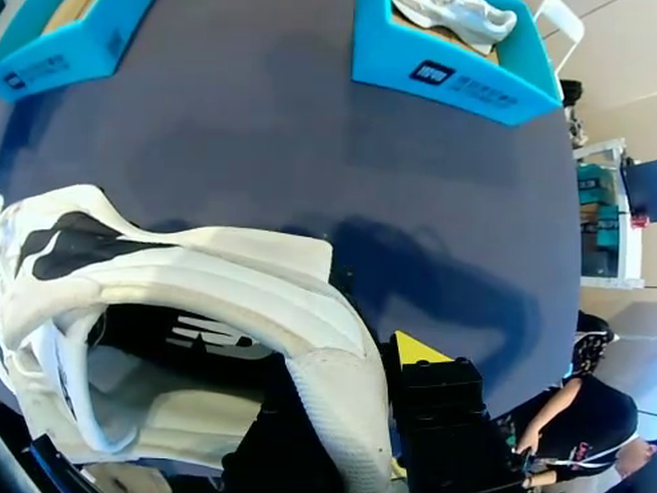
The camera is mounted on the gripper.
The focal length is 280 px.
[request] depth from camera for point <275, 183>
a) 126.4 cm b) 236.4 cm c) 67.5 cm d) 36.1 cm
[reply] d
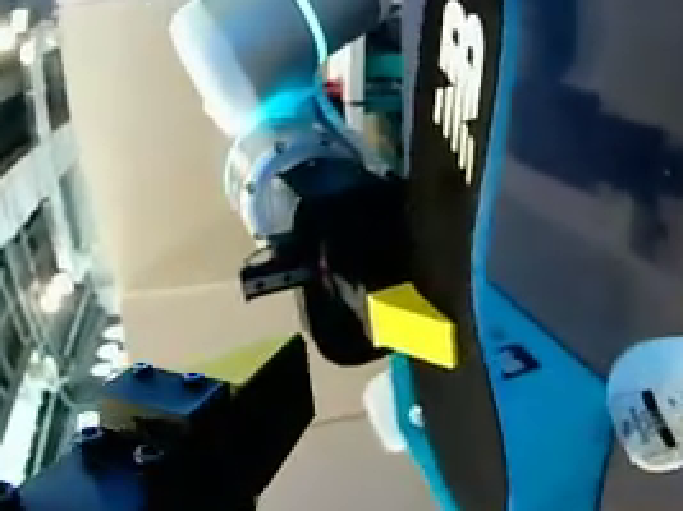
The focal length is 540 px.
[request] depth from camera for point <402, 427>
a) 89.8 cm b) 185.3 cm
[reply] a
